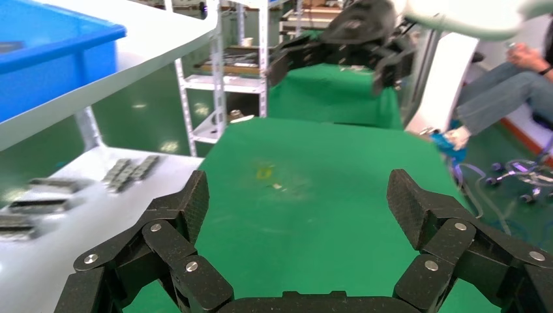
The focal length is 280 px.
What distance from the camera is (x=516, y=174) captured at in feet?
6.651

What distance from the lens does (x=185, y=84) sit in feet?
5.009

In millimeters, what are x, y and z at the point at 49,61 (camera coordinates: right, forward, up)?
(-240, 296, 104)

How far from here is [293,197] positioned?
1.980ft

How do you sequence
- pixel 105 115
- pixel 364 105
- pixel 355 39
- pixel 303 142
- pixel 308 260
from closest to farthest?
pixel 355 39
pixel 308 260
pixel 303 142
pixel 364 105
pixel 105 115

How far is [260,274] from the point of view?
0.447 metres

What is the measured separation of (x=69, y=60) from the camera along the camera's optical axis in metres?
0.321

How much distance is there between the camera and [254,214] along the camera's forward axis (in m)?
0.555

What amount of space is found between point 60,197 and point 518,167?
108.92 inches

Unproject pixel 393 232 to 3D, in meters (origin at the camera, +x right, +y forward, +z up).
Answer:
(0.220, 0.535, -0.137)

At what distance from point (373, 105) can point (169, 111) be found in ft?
6.574

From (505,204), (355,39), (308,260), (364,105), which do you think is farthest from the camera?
(505,204)

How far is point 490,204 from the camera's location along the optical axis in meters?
1.892

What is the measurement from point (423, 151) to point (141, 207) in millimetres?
768

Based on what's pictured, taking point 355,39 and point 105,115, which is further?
point 105,115

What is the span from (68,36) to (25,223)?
46.6cm

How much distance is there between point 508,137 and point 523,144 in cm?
17.6

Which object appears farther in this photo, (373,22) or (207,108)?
(207,108)

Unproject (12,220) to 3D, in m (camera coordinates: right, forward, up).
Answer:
(-0.598, 0.637, -0.138)

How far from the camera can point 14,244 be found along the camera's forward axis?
62.1cm

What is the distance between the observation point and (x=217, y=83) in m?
0.797

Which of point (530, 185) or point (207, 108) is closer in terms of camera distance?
point (530, 185)

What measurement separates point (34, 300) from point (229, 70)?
1.287 metres
